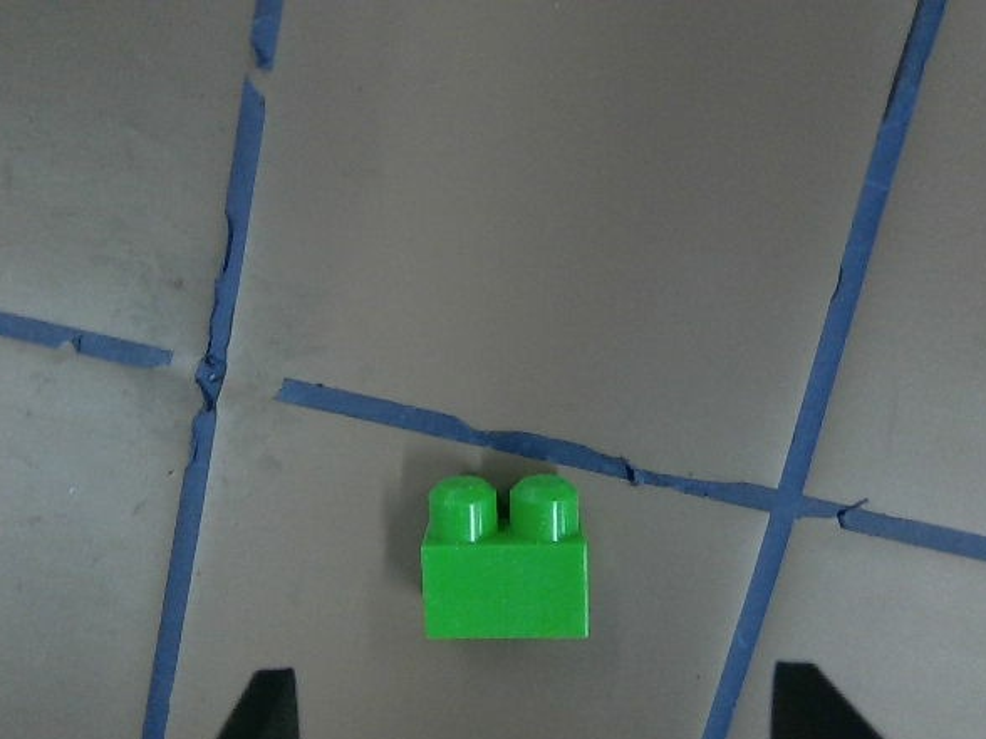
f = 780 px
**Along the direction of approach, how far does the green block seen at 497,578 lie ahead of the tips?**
The green block seen at 497,578: 132 mm.

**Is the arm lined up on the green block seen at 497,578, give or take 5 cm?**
Yes.

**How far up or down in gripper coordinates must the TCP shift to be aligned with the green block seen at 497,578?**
Move 21 mm down.

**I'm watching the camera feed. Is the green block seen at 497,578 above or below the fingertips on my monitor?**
The green block seen at 497,578 appears above the fingertips in the photo.

